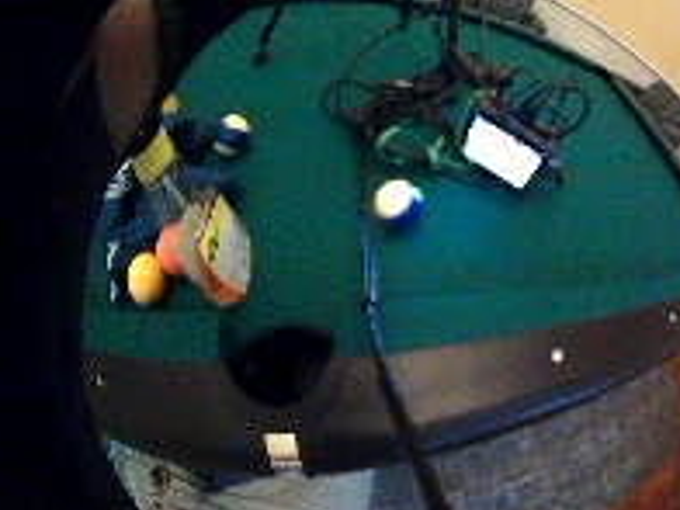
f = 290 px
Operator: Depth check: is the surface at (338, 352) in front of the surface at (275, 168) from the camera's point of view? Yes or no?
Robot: Yes
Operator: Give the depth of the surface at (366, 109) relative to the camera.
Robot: 49.7 cm or so.
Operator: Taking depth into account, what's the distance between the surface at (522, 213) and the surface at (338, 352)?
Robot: Just about 34.4 cm.
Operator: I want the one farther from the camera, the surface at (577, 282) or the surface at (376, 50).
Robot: The surface at (376, 50) is further away.
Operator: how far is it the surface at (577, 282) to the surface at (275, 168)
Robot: It comes to 49.7 cm.
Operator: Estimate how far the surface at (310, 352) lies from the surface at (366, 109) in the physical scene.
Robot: The distance is about 42.6 cm.
